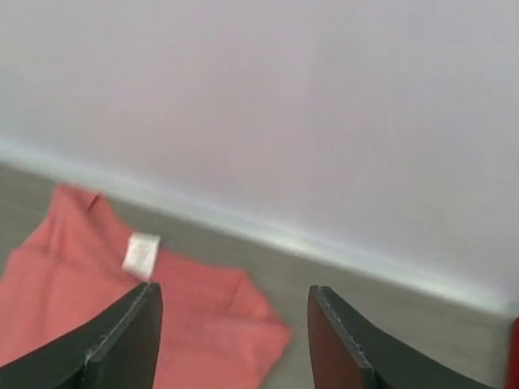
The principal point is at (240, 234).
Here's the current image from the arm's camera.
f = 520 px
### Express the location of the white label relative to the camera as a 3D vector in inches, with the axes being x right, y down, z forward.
[-3.4, 0.5, 18.0]

